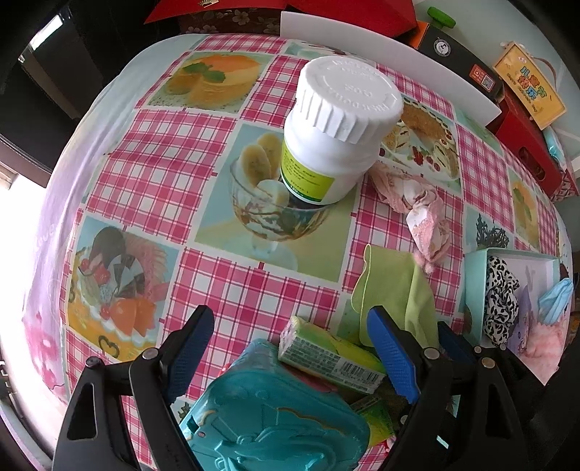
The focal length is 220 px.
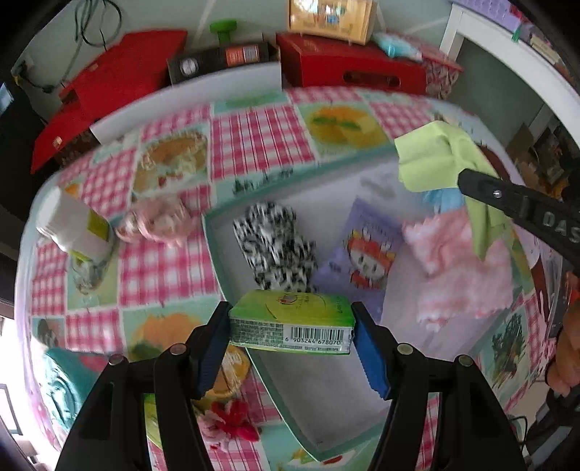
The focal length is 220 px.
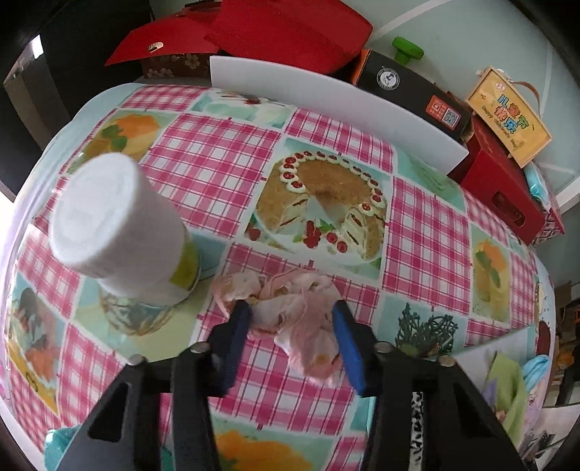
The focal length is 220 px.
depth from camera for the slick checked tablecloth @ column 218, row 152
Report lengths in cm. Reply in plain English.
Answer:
The slick checked tablecloth @ column 218, row 152 sits about 18.9 cm away.
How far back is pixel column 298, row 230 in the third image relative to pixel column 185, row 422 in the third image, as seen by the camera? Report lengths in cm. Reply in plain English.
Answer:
Close to 13.5 cm.
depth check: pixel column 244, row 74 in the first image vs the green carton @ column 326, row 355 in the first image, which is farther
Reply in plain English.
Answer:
It's pixel column 244, row 74 in the first image.
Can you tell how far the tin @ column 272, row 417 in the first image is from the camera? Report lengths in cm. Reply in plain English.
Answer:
The depth is 6.7 cm.
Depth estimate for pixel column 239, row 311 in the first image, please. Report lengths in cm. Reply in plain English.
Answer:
The camera is 15.5 cm from pixel column 239, row 311 in the first image.
